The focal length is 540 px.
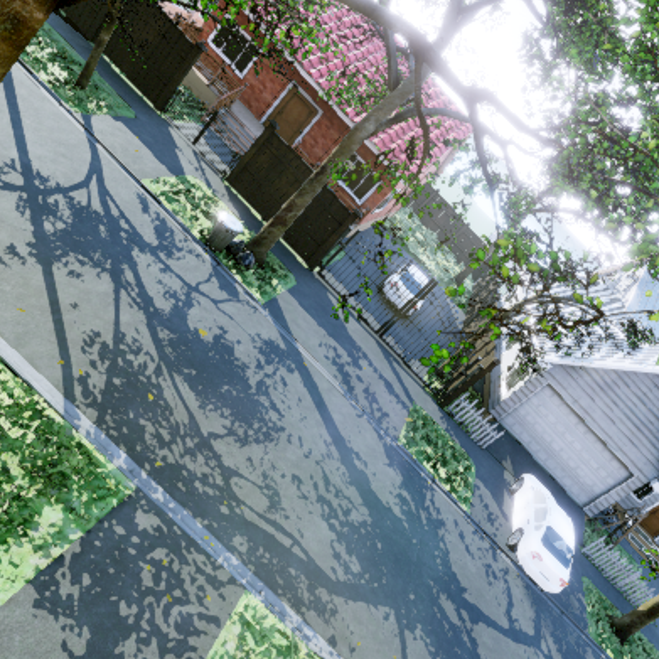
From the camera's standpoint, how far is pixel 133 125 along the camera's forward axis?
56.0 feet

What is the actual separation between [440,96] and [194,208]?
588 inches

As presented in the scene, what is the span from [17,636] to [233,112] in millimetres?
19614

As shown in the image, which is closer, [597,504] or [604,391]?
[604,391]

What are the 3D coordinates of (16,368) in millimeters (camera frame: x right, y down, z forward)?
(-4573, 603, 8613)

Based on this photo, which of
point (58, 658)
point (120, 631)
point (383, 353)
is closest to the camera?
point (58, 658)

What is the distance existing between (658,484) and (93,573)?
19.3m

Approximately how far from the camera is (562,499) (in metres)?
19.5

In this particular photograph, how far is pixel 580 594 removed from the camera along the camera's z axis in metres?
16.3

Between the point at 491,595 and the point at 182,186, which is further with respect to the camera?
the point at 182,186

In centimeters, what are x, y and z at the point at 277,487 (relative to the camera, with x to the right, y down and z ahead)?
(-96, 310, 1054)

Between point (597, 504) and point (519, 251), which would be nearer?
point (519, 251)

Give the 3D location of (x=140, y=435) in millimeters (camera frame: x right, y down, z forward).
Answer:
(-3055, 1779, 9293)

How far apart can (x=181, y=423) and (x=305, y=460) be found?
294 centimetres

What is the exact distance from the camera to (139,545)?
7.85 m

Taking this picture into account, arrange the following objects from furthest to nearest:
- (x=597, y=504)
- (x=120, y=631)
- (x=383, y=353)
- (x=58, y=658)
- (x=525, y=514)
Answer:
(x=597, y=504), (x=383, y=353), (x=525, y=514), (x=120, y=631), (x=58, y=658)

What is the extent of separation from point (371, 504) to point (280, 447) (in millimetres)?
2623

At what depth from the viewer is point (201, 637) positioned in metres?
7.43

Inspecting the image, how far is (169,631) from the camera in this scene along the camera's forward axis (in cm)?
722

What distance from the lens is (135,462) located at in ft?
29.1

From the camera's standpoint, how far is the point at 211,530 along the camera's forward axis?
8.90m

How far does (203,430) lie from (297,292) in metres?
7.47

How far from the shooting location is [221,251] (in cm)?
1562
